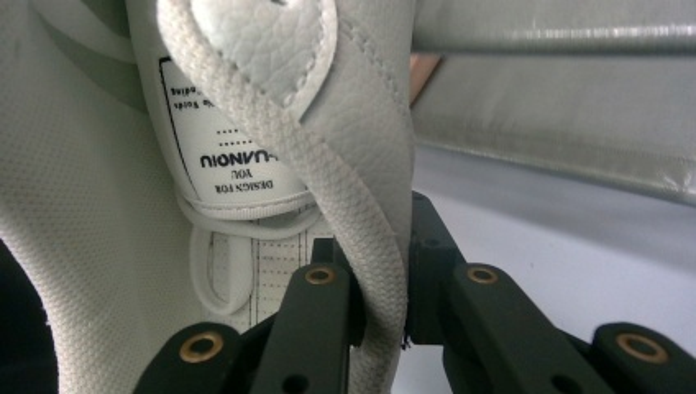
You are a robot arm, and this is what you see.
Question: Depth-wise, which is further back, the point at column 690, row 189 or the point at column 527, row 194? Answer in JSON.
Answer: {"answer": "point at column 527, row 194"}

Question: Depth-wise, which is further back, the point at column 624, row 330 or the point at column 417, row 302? Answer in JSON.
Answer: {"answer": "point at column 417, row 302"}

Question: Depth-wise, which is further back, the point at column 435, row 261 or the point at column 619, row 255? Answer in JSON.
Answer: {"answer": "point at column 619, row 255"}

Question: So how far away from us is the point at column 624, row 137 in this picture (mm)? Answer in JSON.
Answer: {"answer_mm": 249}

Question: Checking: how far is the point at column 690, row 189 from the point at column 417, row 302 (mm)? Answer in JSON.
Answer: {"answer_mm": 241}

